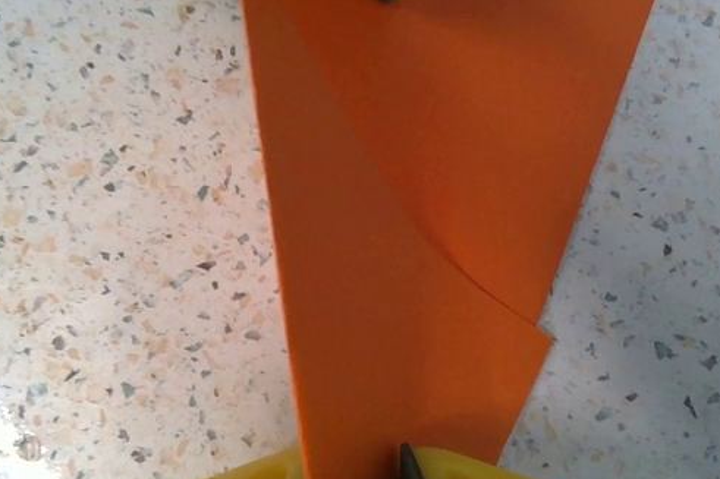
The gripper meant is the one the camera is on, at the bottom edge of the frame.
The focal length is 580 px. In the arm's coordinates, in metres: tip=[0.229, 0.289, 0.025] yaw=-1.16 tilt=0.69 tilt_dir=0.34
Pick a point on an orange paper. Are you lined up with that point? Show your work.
Orange paper: at (434, 123)
Spot straight below the gripper: (365, 475)
Error right in the image ≈ 0.014 m
Error up in the image ≈ 0.063 m
Image right, in the arm's axes = (cos(yaw), sin(yaw)) = (cos(-1.16), sin(-1.16)) = (0.399, -0.917)
Image up, in the arm's axes = (-sin(yaw), cos(yaw)) = (0.917, 0.399)
Move = error right × image right + error up × image up = 0.014 × (0.399, -0.917) + 0.063 × (0.917, 0.399) = (0.063, 0.012) m
Goal = tip + move = (0.229, 0.289) + (0.063, 0.012) = (0.292, 0.301) m
Length of the move = √(0.063² + 0.012²) = 0.064 m
Lined up (within 0.02 m)? 0.064 ≥ 0.02, so no
